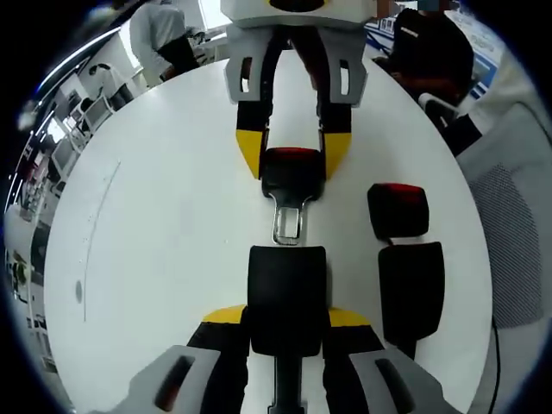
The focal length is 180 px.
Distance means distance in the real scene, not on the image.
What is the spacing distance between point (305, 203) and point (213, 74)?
43.6cm

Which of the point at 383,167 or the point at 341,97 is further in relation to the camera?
the point at 383,167

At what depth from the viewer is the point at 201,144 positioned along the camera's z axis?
0.661ft

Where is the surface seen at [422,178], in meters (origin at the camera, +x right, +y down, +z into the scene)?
(0.155, -0.049, 0.161)

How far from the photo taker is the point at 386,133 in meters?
0.190

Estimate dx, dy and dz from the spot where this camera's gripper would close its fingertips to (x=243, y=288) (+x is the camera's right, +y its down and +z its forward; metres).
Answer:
(-0.035, -0.007, 0.017)

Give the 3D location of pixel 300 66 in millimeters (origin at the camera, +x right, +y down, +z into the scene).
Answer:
(33, -334, 291)

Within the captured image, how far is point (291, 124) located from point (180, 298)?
221 millimetres

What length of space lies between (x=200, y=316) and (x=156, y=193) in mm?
149

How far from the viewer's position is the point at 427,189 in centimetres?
15.6

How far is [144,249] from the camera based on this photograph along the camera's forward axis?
15.0 cm

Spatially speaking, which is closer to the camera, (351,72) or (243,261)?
(351,72)

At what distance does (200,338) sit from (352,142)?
0.715 feet

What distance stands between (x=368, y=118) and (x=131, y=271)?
13.64 inches

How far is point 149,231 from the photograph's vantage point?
158 mm

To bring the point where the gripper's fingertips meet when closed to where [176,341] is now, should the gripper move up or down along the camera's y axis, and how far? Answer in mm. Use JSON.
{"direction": "down", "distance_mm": 47}

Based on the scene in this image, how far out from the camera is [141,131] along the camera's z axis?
0.825ft

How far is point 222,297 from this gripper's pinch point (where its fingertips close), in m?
0.054

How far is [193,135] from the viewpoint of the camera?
0.212 metres

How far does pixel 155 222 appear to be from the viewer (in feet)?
0.531

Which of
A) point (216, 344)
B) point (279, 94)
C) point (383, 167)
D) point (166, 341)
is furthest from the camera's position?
point (279, 94)

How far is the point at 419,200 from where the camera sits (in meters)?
0.116

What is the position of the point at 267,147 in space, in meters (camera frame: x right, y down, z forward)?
(-0.019, -0.081, 0.188)

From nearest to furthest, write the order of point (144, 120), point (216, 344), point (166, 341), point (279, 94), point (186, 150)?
1. point (216, 344)
2. point (166, 341)
3. point (186, 150)
4. point (279, 94)
5. point (144, 120)

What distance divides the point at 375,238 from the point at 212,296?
14.2cm

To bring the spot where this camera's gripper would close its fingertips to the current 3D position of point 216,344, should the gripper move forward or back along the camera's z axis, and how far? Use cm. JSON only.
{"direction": "back", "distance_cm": 5.5}
